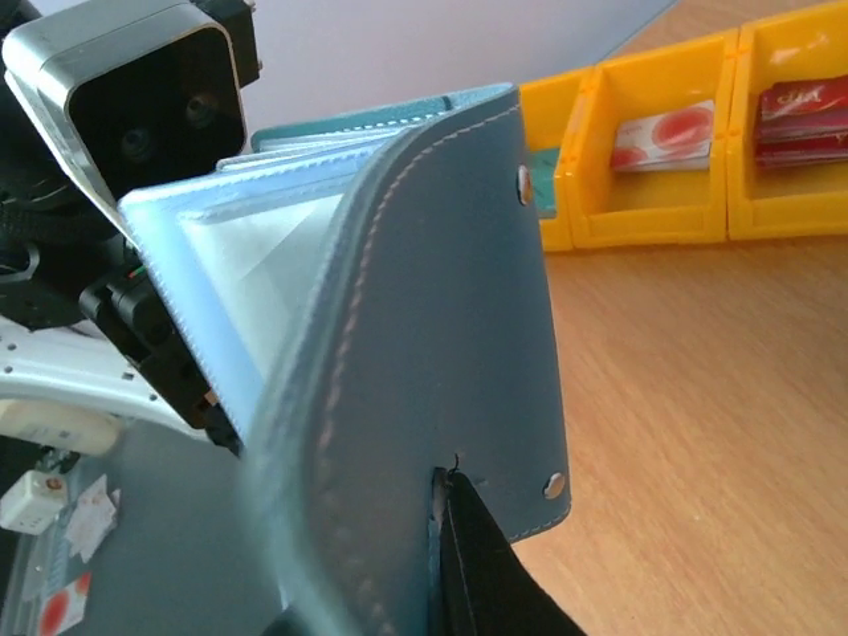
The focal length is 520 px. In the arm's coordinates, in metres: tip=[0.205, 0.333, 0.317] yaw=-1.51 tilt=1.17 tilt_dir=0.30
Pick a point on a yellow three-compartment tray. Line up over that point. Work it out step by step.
Yellow three-compartment tray: at (592, 206)
Going straight down, the gripper lands: below the image
Gap right in the image ~ 0.026 m
Gap up in the image ~ 0.330 m
Image right, in the arm's axes = (cos(yaw), sin(yaw)) = (cos(-1.51), sin(-1.51)) = (0.061, -0.998)
Image up, in the arm's axes = (-sin(yaw), cos(yaw)) = (0.998, 0.061)
Move = gap right * image right + gap up * image up = 0.026 * (0.061, -0.998) + 0.330 * (0.998, 0.061) = (0.331, -0.006) m
Goal = tip + move = (0.205, 0.333) + (0.331, -0.006) = (0.536, 0.327) m
Length of the move = sqrt(0.331**2 + (-0.006)**2) = 0.331 m
Lined up already (within 0.02 m)? 0.331 >= 0.02, so no
